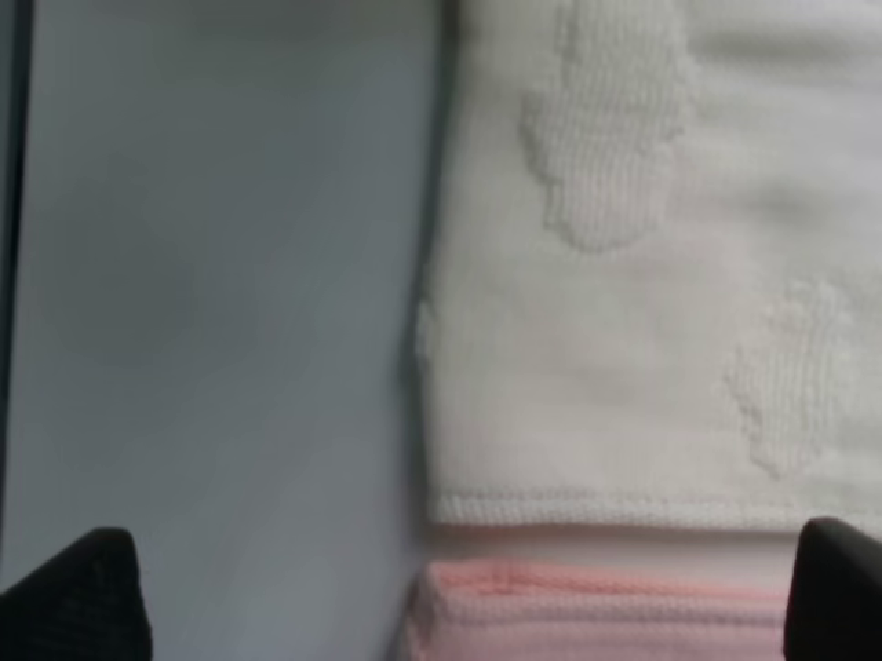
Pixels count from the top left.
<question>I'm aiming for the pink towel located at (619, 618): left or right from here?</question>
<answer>right</answer>
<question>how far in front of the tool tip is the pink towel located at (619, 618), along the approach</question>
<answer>0.031 metres</answer>
